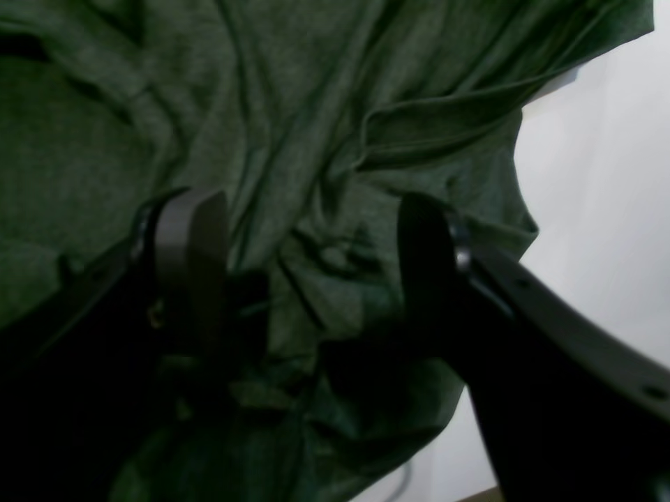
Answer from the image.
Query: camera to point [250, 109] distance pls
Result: 121 millimetres
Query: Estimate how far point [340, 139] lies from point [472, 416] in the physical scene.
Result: 155 millimetres
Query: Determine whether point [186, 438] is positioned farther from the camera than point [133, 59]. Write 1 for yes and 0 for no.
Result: 1
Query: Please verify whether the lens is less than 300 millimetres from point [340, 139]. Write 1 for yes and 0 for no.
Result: 1
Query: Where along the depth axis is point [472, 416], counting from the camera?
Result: 198 millimetres
